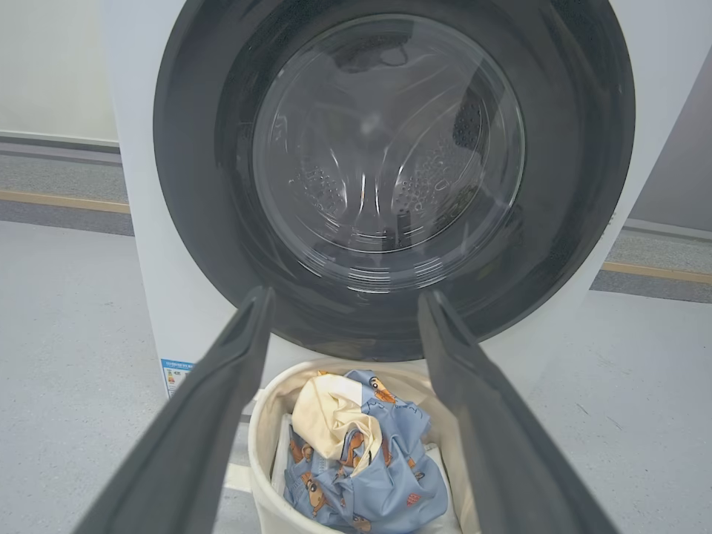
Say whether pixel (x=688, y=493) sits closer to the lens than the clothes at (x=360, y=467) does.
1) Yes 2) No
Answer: 2)
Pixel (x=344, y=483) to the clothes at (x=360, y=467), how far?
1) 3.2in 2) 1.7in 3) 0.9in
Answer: 3)
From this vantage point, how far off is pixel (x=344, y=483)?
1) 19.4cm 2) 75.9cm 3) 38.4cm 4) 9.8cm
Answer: 3)
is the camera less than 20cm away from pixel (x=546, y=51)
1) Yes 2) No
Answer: 2)
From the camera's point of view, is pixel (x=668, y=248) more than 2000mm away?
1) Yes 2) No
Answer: 2)
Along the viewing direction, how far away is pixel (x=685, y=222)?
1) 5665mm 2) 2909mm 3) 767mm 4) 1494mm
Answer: 4)
